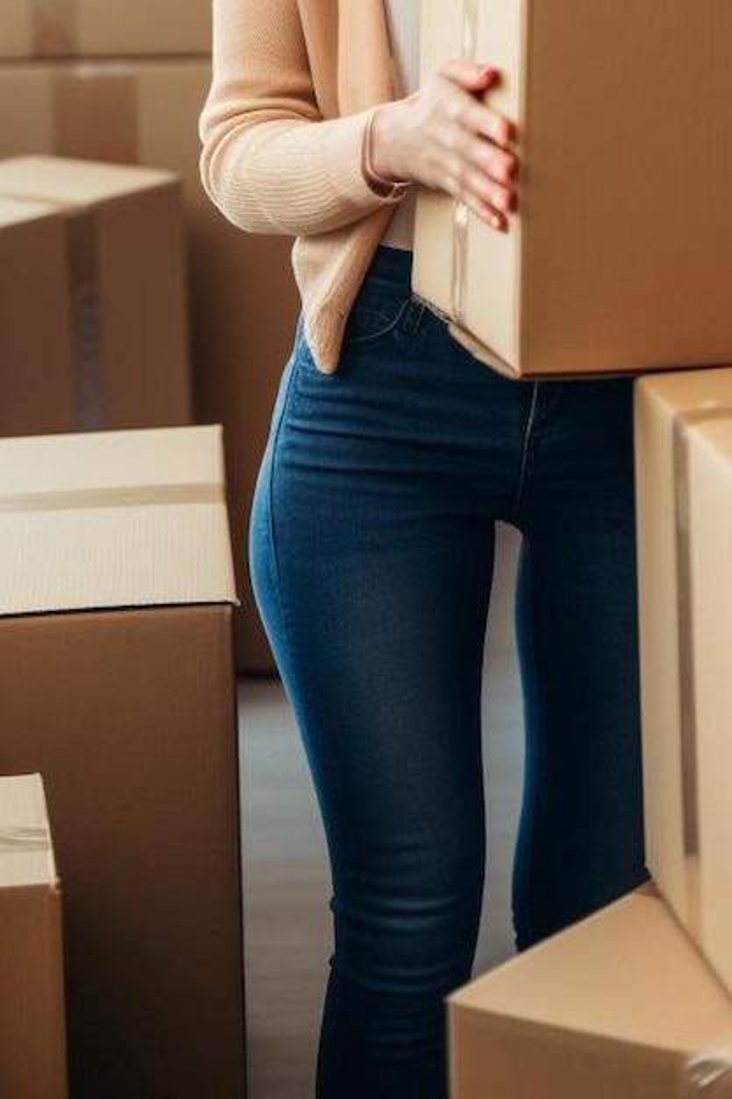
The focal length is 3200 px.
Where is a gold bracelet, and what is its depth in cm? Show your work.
Location: (374, 176)
Opposite edges: (369, 116), (390, 197)
Apparent size = √((390 - 369)² + (197 - 116)²) = 84 px
Physical size ≈ 7.1 cm
Depth = focal length · physical size / apparent size = 3200 · 7.1 / 84 = 270.5 cm
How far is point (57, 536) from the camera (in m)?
3.260
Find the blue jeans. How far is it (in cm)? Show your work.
Location: (420, 643)
Opposite edges: (406, 257), (441, 1092)
Apparent size = √((441 - 406)² + (1092 - 257)²) = 836 px
Physical size ≈ 75.5 cm
Depth = focal length · physical size / apparent size = 3200 · 75.5 / 836 = 289.0 cm
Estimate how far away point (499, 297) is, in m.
2.536
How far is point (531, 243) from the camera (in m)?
2.487
